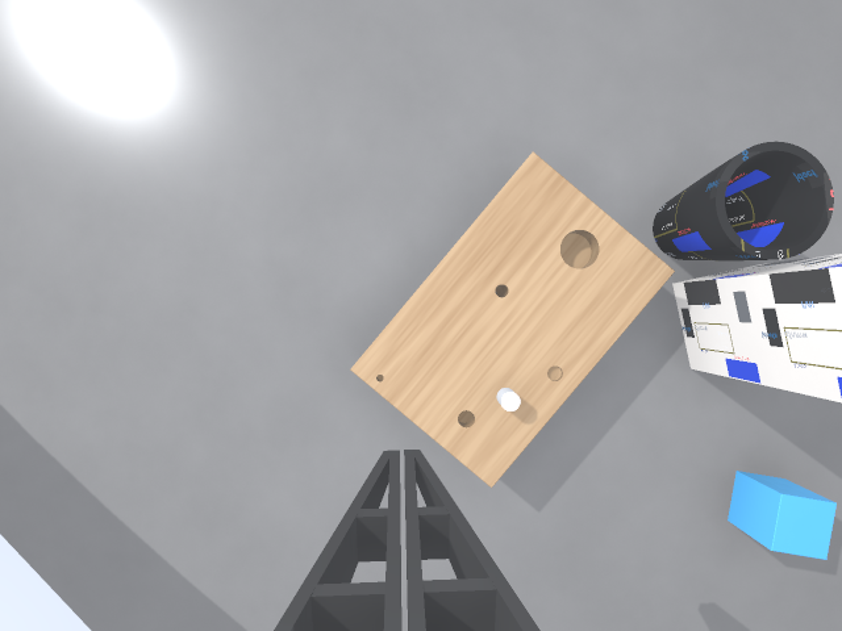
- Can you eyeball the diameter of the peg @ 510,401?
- 1.1 cm.
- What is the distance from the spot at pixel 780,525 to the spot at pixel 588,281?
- 18.6 cm.
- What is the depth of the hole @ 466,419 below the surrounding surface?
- 1.2 cm.
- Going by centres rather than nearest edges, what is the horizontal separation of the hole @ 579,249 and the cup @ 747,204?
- 8.8 cm.
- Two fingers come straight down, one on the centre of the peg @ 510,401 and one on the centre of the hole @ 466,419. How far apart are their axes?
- 2.7 cm.
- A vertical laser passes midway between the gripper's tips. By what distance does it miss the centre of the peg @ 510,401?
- 5.6 cm.
